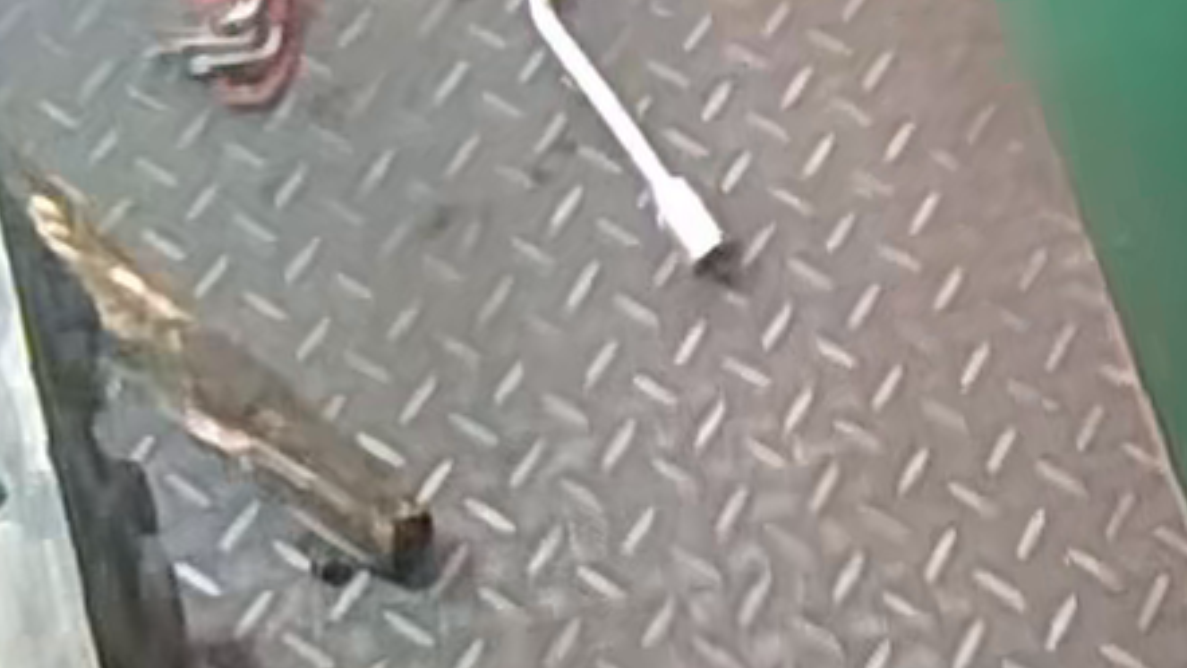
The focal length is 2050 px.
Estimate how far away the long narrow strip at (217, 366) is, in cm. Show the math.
Endpoints: (26, 214), (426, 560)
Physical size ≈ 21.7 cm
Size in pixels = √((426 − 26)² + (560 − 214)²) = 529 px
Depth = focal length × physical size ÷ size in pixels = 2050 × 21.7 ÷ 529 = 84.1 cm
